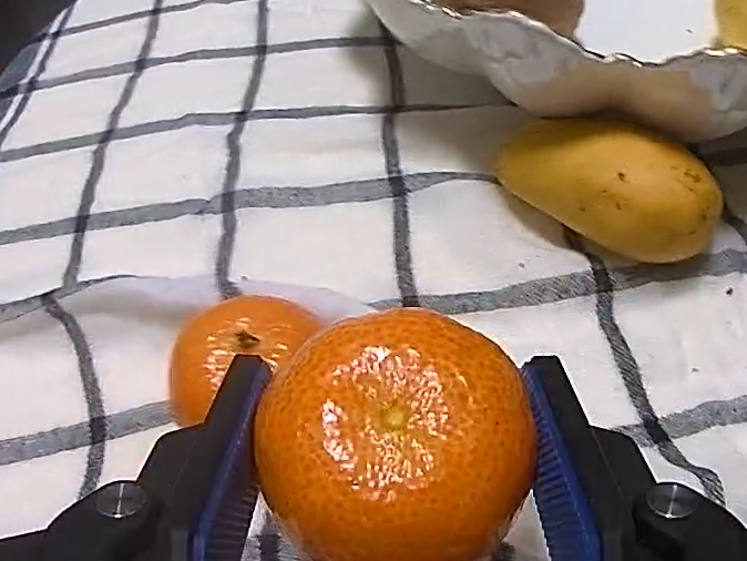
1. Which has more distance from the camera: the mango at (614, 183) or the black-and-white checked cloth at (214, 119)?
Farther: the black-and-white checked cloth
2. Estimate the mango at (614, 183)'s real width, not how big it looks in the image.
The mango at (614, 183): about 0.039m.
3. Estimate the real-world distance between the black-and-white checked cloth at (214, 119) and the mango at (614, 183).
Straight line: 0.169m.
